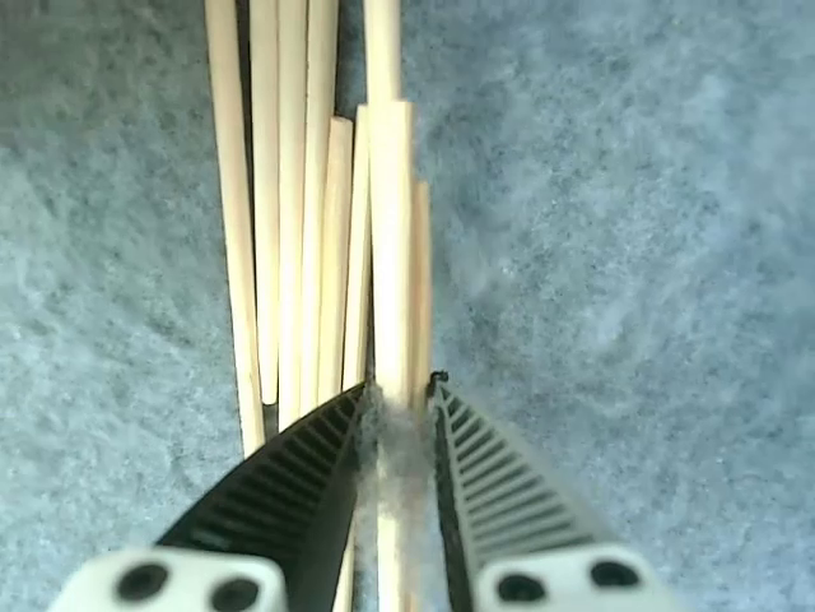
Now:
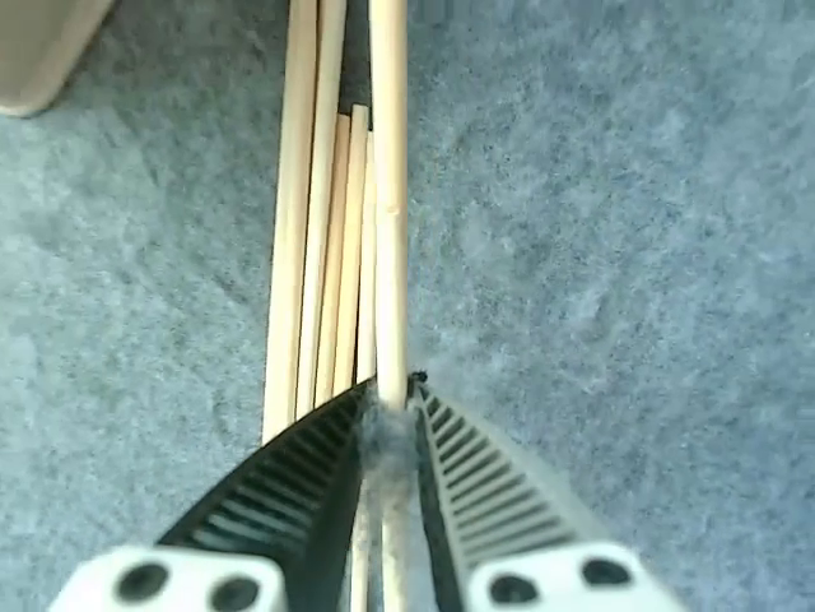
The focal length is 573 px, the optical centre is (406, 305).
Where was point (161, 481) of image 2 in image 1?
[126, 541]
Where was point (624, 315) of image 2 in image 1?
[651, 329]
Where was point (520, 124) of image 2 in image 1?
[513, 107]
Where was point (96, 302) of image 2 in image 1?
[9, 358]
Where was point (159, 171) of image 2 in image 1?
[56, 199]
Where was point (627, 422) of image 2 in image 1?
[655, 442]
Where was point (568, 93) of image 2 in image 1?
[576, 61]
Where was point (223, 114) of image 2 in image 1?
[125, 121]
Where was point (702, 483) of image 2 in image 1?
[740, 497]
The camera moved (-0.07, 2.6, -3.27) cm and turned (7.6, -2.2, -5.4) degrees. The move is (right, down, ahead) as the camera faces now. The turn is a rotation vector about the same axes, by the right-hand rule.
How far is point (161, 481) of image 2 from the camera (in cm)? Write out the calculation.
In image 1: (126, 541)
Lens distortion: small
Without the rotation = (126, 541) rotated by (-7.6, 2.2, 5.4) degrees = (111, 601)
Parallax in y = 601 - 481 = 120 px
Pixels from centre = 601 - 305 = 296 px
Depth = (focal length × move down - pixels from centre × move ahead) / parallax = (573 × 2.6 - 296 × (-3.27)) / 120 = (1489.8 - (-967.92)) / 120 = 2457.72 / 120 = 20.5 cm
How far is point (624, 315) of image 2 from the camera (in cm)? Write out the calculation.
In image 1: (651, 329)
Lens distortion: small
Without the rotation = (651, 329) rotated by (-7.6, 2.2, 5.4) degrees = (675, 432)
Parallax in y = 432 - 315 = 117 px
Pixels from centre = 432 - 305 = 127 px
Depth = (focal length × move down - pixels from centre × move ahead) / parallax = (573 × 2.6 - 127 × (-3.27)) / 117 = (1489.8 - (-415.29)) / 117 = 1905.09 / 117 = 16.3 cm
